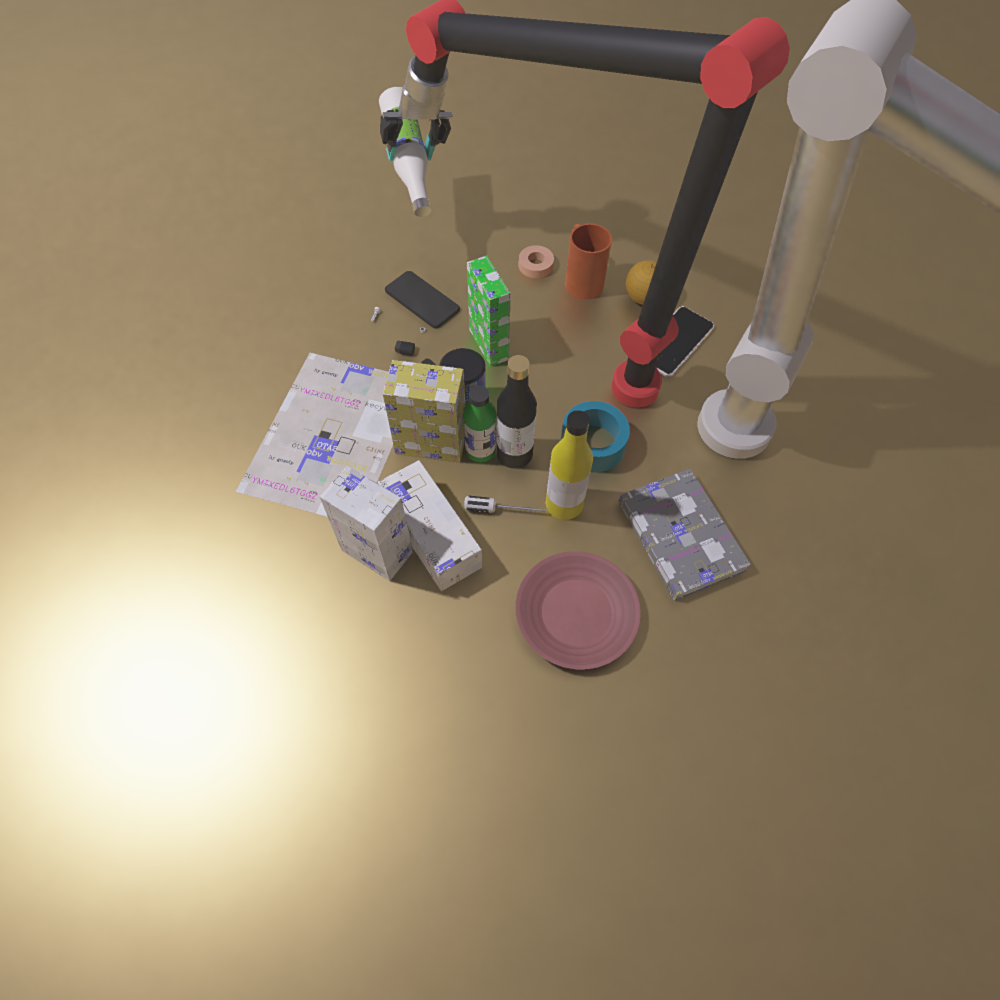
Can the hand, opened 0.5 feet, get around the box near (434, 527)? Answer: Yes
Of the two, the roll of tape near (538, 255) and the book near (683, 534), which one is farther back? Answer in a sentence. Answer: Between the roll of tape near (538, 255) and the book near (683, 534), the greater distance from the camera belongs to the roll of tape.
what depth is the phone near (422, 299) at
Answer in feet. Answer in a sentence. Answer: From the viewpoint of this photo, the phone near (422, 299) is 4.6 feet away.
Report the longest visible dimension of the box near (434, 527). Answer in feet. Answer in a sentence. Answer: In real life, the box near (434, 527) is about 0.6 feet long.
